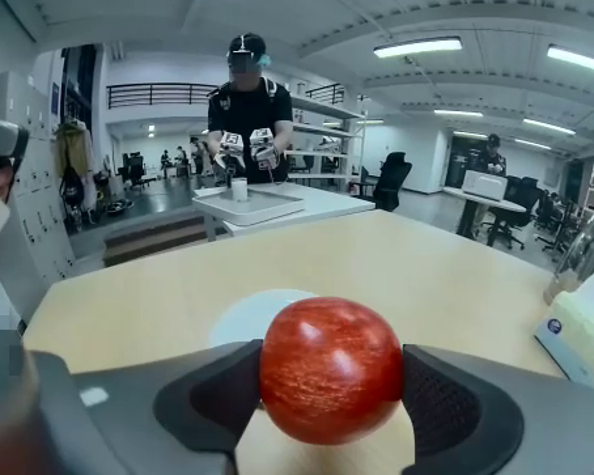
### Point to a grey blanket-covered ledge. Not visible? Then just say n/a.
n/a

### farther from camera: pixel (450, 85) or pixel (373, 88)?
That would be pixel (373, 88).

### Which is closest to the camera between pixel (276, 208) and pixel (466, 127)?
Pixel (276, 208).

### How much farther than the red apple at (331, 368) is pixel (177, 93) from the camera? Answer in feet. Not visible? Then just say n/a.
Pixel (177, 93) is farther by 18.3 ft.

